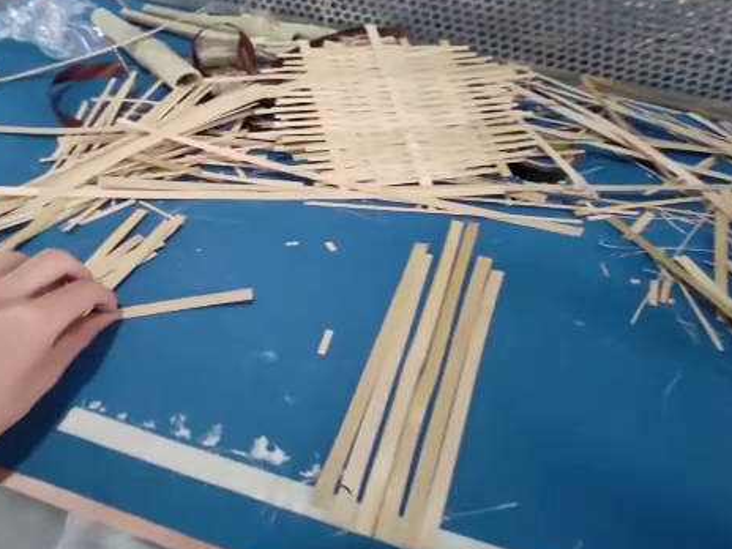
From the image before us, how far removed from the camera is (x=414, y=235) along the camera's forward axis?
387mm

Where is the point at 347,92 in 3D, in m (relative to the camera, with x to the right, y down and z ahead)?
(-0.018, -0.208, 0.420)

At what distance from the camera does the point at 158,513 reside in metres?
0.244

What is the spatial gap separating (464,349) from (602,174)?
0.270m

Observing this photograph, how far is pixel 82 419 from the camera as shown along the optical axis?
25.7cm

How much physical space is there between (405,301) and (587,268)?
0.480 ft

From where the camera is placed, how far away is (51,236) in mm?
314

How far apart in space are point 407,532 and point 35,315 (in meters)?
0.229

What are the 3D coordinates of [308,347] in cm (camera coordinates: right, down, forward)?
(-3.8, 5.9, 31.6)

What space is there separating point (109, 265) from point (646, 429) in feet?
1.145

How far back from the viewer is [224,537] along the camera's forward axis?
248 millimetres

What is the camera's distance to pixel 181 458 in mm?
259

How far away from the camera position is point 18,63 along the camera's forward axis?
0.422 meters

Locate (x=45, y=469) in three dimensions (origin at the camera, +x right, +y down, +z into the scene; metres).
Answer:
(-0.169, 0.137, 0.243)

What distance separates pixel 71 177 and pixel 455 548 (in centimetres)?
38.1

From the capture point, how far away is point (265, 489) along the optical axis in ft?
0.854

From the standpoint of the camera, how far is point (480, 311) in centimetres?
36.0
